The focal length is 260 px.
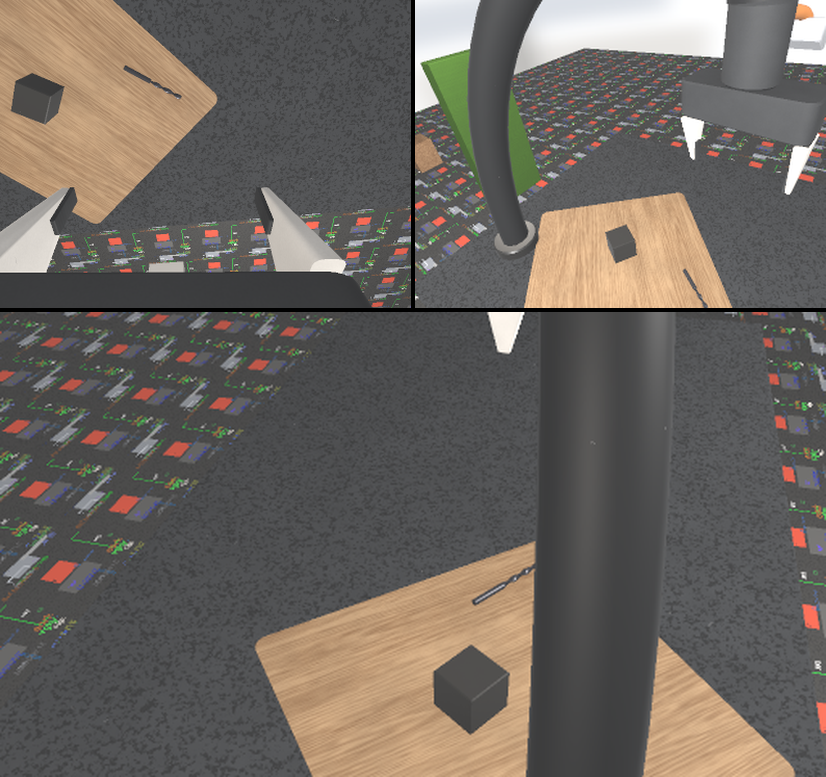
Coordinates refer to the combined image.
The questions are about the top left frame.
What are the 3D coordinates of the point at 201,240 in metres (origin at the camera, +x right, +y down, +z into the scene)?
(-0.035, 0.622, 1.890)

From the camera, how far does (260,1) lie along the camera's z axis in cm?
33.0

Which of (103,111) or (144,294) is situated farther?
(103,111)

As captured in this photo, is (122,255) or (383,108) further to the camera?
(122,255)

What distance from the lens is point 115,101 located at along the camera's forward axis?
37.8 cm

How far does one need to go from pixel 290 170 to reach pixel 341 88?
0.481 feet

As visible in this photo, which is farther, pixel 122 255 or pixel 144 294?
pixel 122 255

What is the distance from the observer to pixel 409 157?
463 millimetres

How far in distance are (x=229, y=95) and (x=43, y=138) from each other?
29.6cm

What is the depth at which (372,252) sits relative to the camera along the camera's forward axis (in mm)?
2048

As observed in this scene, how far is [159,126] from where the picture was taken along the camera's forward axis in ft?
1.323

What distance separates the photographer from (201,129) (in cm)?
41.1

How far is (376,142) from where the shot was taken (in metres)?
0.443

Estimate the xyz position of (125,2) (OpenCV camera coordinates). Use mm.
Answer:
(-99, -185, 319)

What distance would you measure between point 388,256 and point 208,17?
240.7cm

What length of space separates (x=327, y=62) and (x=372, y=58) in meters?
0.061

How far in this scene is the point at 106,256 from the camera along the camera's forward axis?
192.1 centimetres

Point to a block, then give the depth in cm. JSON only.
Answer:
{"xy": [36, 98], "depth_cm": 32.4}
